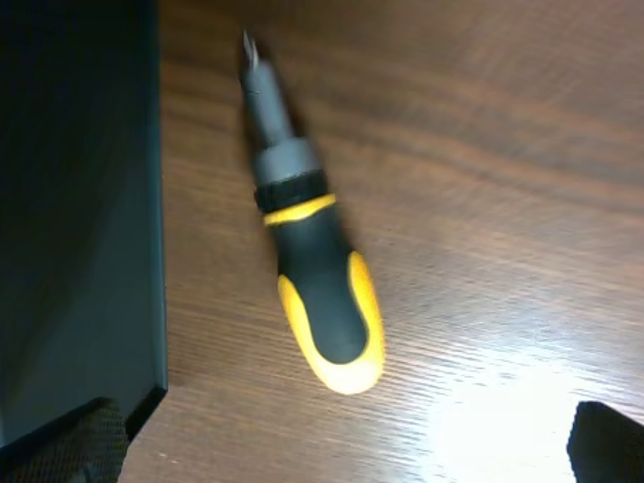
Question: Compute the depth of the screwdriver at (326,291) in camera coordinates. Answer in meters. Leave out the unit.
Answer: 0.147

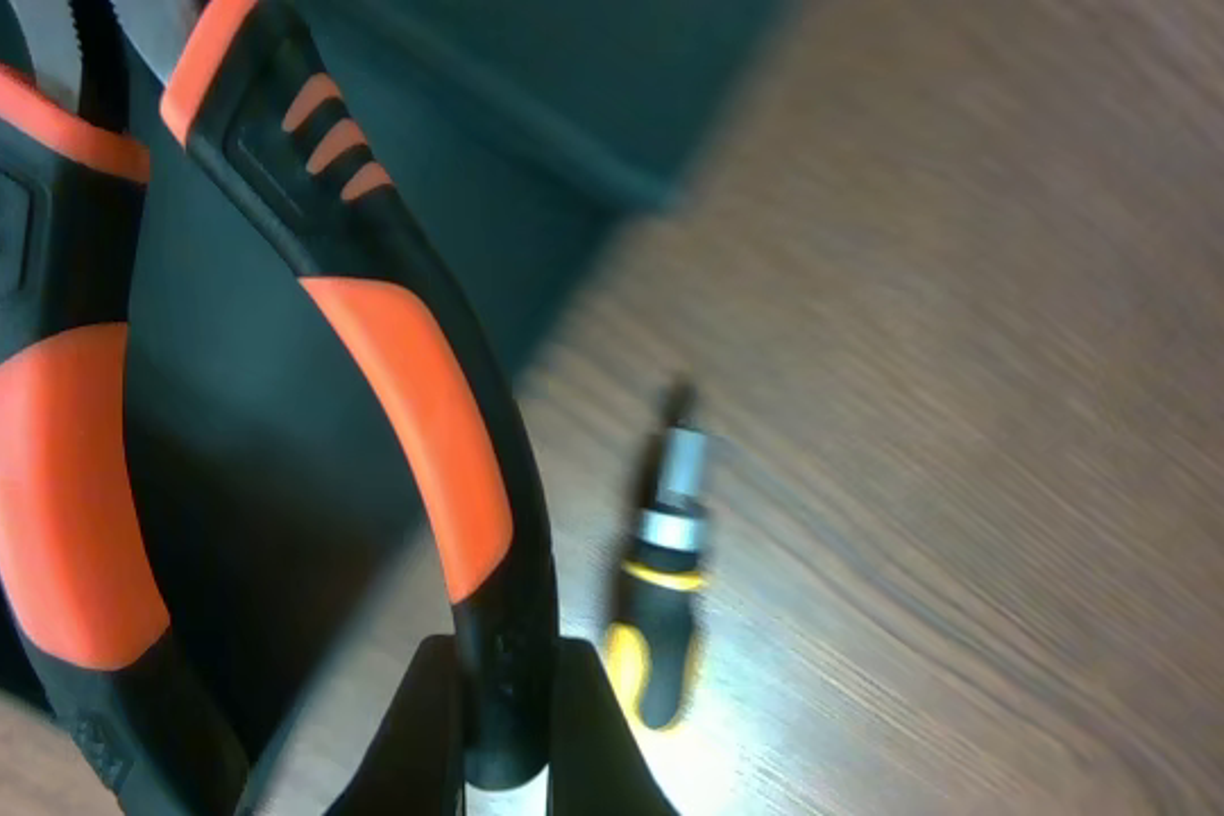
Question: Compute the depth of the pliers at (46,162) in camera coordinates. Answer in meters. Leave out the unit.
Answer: 0.071

